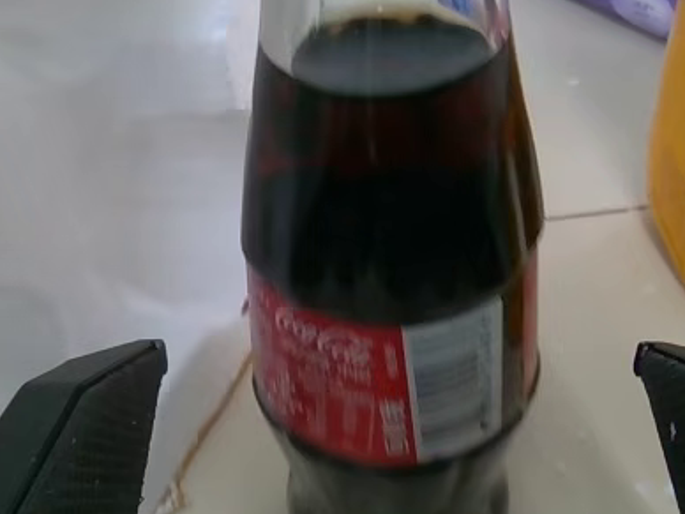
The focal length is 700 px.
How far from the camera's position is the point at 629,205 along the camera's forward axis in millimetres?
285

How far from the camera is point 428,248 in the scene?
105 mm

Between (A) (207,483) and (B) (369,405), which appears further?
(A) (207,483)

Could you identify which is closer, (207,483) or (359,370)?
(359,370)

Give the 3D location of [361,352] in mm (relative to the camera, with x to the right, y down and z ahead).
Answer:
(3, 16, 113)

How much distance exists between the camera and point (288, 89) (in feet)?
0.337

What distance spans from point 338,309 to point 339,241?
0.012 meters

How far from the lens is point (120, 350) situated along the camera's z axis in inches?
3.72

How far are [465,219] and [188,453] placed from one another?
14.0cm

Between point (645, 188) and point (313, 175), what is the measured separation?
0.230m

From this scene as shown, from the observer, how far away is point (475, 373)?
118 millimetres

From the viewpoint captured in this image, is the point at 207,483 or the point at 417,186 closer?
the point at 417,186

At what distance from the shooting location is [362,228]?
4.10 inches

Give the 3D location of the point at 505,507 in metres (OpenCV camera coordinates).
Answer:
(0.046, 0.071, 0.191)

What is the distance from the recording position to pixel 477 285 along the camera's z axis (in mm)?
110

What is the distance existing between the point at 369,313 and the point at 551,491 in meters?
0.118

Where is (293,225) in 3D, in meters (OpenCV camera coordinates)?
(-0.007, -0.005, 0.108)

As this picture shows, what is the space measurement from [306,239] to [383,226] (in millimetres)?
12

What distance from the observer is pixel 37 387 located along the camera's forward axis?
0.249 feet

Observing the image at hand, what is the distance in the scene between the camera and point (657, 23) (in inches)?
14.54

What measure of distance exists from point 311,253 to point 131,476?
0.137 ft
